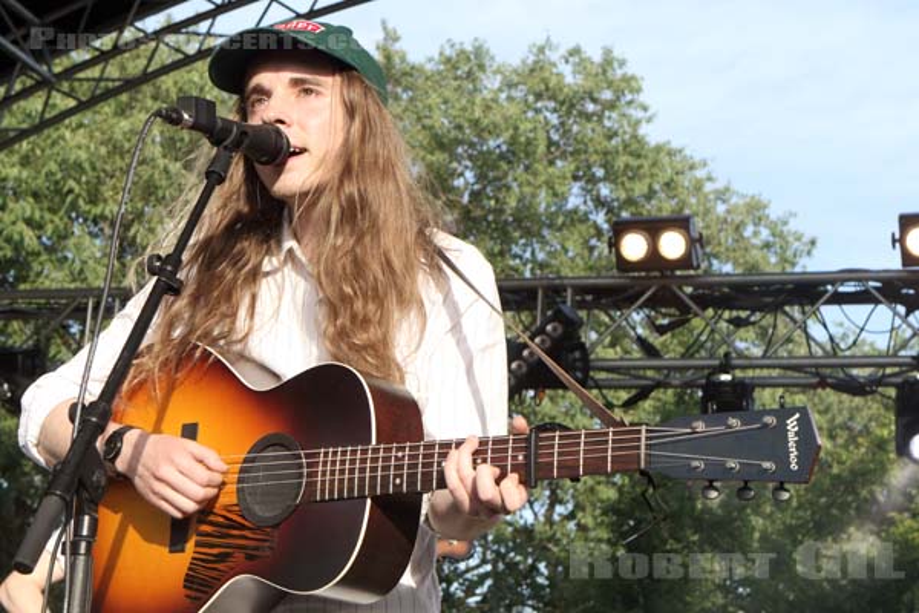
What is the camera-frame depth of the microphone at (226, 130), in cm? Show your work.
Opposite edges: (167, 106), (290, 153)
Physical size parallel to the image plane ≈ 27.4 cm
Size in the image = sqrt((290 - 167)^2 + (153 - 106)^2) = 132 px
Focal length ≈ 1380 px
Distance from the camera = focal length * physical size / size in the image = 1380 * 27.4 / 132 = 286.5 cm
